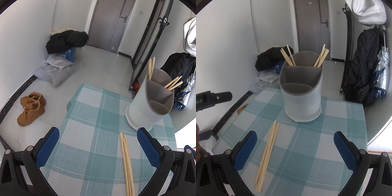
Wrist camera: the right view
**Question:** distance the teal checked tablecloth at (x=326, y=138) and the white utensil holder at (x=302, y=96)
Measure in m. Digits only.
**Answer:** 0.127

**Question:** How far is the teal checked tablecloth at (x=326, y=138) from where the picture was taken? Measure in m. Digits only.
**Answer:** 0.217

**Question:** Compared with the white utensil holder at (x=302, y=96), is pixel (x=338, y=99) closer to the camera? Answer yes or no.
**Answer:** No.

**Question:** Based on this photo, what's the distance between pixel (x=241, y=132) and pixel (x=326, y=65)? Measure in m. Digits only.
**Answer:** 2.040

